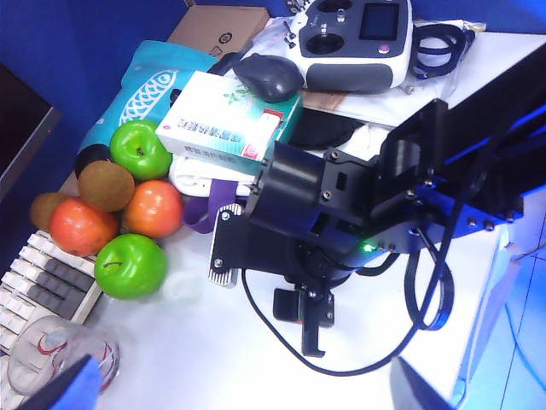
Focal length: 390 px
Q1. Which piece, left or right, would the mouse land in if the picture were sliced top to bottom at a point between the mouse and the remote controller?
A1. left

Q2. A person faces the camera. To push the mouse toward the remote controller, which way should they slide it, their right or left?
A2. left

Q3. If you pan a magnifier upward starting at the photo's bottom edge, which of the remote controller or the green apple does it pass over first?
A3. the green apple

